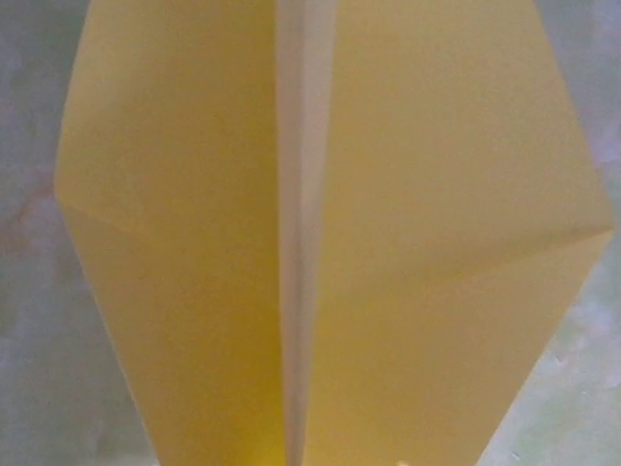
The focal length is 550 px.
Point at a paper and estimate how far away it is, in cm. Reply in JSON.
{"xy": [375, 316], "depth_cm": 11.9}
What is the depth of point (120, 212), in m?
0.105
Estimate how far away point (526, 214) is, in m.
0.122
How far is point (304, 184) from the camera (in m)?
0.111
